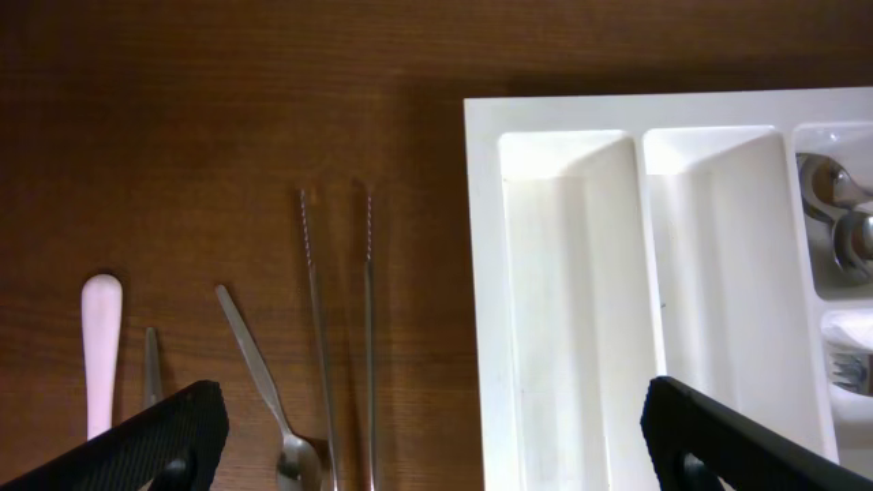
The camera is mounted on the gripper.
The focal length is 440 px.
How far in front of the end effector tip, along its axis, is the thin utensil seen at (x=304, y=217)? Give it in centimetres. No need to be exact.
18 centimetres ahead.
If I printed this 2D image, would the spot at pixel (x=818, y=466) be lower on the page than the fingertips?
Yes.
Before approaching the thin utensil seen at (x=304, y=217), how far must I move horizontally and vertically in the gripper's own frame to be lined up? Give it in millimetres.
It's 83 millimetres left and 33 millimetres down in the gripper's frame.
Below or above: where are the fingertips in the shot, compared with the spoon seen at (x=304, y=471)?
In the shot, the fingertips are above the spoon seen at (x=304, y=471).
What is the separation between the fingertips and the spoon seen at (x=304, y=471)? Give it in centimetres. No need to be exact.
Distance is 20 centimetres.
